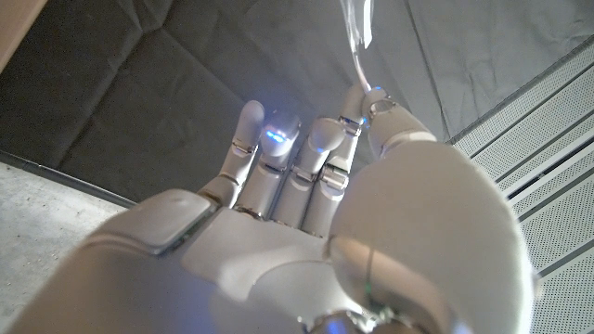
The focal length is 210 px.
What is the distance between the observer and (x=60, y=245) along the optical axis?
439 millimetres

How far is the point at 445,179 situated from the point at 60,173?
0.681m

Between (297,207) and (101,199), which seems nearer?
(297,207)

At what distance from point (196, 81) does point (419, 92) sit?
0.551m

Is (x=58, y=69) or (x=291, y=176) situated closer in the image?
(x=291, y=176)

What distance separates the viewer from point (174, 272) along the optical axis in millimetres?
53

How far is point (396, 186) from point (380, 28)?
1.649 ft

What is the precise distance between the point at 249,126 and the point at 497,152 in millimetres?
1538

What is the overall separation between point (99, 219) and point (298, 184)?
0.657m

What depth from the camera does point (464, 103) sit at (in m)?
0.621

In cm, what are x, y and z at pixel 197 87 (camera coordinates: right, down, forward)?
(-21.0, -16.3, 41.9)

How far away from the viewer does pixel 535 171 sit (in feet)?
3.464

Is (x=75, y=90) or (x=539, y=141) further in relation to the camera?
(x=539, y=141)

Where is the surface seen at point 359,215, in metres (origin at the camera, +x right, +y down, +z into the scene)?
(0.017, 0.011, 0.060)

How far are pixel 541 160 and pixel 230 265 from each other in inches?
63.69

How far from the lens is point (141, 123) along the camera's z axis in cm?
43.1

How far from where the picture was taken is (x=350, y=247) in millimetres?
56

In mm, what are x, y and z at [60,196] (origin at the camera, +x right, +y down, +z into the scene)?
(-545, 46, 469)

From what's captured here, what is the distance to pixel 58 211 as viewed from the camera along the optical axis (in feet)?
1.525

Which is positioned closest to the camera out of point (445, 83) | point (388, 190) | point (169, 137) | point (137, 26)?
point (388, 190)

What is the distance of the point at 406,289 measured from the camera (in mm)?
48

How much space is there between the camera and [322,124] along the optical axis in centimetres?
10.6

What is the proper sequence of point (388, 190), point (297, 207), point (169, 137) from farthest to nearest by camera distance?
point (169, 137) → point (297, 207) → point (388, 190)
